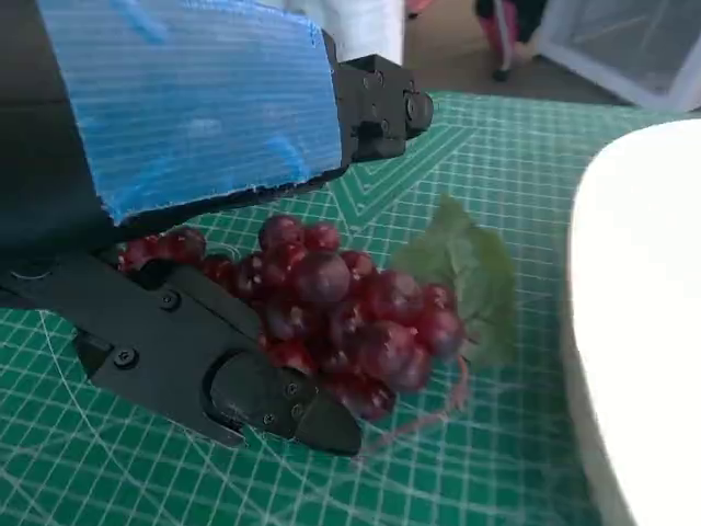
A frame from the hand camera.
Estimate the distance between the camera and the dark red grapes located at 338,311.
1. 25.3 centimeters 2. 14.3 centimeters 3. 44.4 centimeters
2
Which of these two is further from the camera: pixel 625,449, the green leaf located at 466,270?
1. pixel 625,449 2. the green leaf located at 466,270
2
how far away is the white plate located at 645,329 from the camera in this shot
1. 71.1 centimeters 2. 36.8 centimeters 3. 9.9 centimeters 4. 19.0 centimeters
4
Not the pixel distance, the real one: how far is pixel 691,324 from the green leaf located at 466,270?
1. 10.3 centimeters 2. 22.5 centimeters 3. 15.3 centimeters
1
